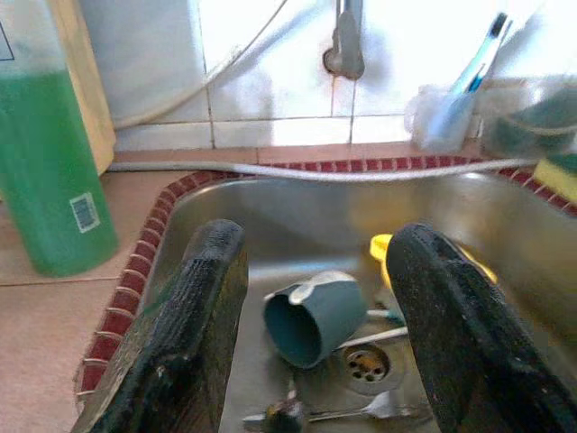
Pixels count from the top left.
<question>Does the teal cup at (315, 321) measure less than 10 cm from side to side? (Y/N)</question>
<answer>Y</answer>
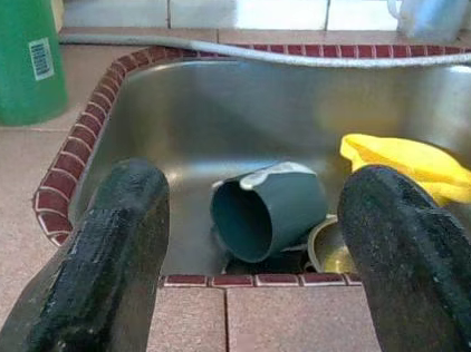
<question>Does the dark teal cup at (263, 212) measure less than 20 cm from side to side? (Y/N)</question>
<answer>Y</answer>
